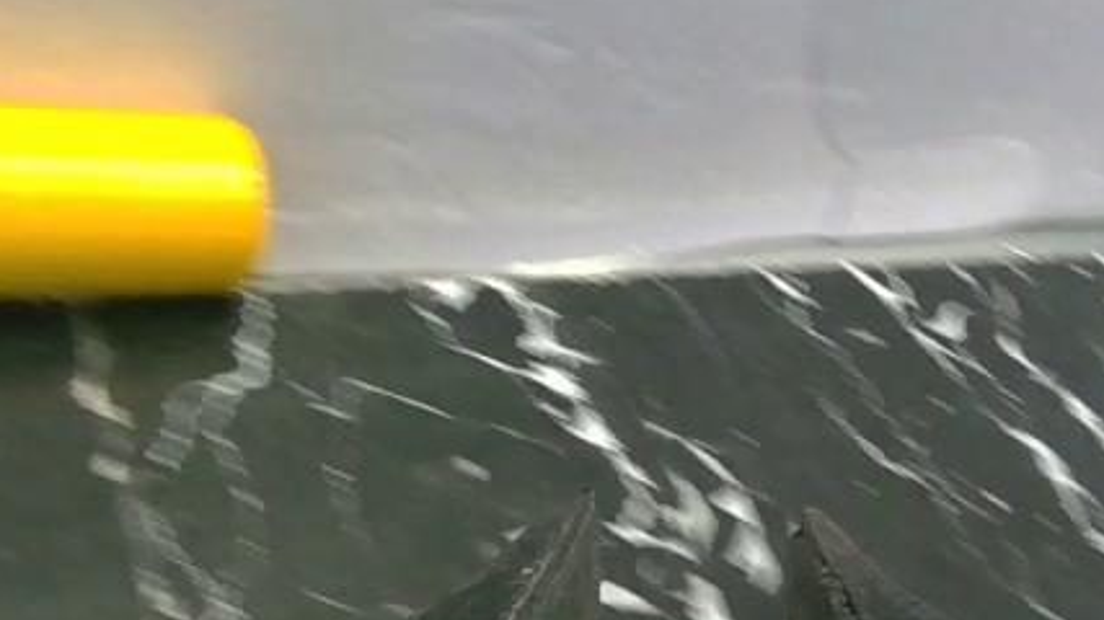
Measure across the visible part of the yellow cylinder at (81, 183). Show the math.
Physical size ≈ 3.0 cm
Opposite edges: (81, 107), (81, 300)
Size in pixels = 300 − 107 = 193 px
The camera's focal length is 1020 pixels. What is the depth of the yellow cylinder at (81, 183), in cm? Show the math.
Depth = focal length × physical size ÷ size in pixels = 1020 × 3.0 ÷ 193 = 15.9 cm
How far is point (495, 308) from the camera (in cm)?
20.7
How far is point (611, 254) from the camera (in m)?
0.236
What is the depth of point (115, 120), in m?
0.159
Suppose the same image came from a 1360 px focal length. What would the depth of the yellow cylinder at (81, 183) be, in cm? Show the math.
Depth = focal length × physical size ÷ size in pixels = 1360 × 3.0 ÷ 193 = 21.1 cm
